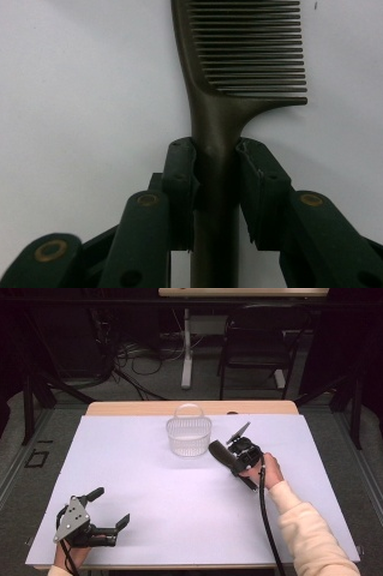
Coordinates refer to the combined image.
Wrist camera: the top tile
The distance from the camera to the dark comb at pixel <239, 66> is 3.3 inches.
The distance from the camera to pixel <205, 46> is 3.3 inches.
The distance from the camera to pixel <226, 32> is 3.3 inches.
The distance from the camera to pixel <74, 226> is 4.5 inches.
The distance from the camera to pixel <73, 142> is 4.5 inches.
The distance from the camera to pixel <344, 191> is 4.3 inches.
